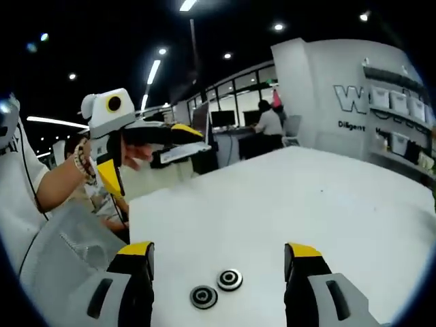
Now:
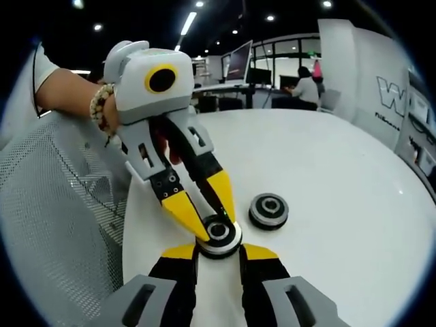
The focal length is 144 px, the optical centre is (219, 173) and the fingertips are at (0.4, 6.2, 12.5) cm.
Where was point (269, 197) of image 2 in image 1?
[227, 271]
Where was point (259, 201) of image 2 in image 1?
[221, 275]
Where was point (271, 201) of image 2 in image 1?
[229, 275]
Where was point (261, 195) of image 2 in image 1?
[222, 271]
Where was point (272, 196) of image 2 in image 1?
[230, 270]
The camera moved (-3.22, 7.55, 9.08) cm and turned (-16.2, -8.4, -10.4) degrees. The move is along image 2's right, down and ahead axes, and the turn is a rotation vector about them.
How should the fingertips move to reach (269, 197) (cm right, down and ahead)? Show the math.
In image 1: (227, 271)
Lens distortion: too large to triangulate
Estimated depth ≈ 15.1 cm
Right of the camera ≈ 5.5 cm
Down from the camera ≈ 2.6 cm
From the fingertips = (right, down, depth) − fingertips = (5.5, 2.6, 15.1) − (0.4, 6.2, 12.5) = (5.1, -3.6, 2.6) cm
Between the fingers? no
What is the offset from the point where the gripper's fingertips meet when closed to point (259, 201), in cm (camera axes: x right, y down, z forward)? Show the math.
In image 1: (221, 275)
Lens distortion: too large to triangulate
Estimated depth ≈ 14.8 cm
Right of the camera ≈ 4.3 cm
Down from the camera ≈ 3.0 cm
From the fingertips = (right, down, depth) − fingertips = (4.3, 3.0, 14.8) − (0.4, 6.2, 12.5) = (3.9, -3.2, 2.3) cm
Between the fingers? no
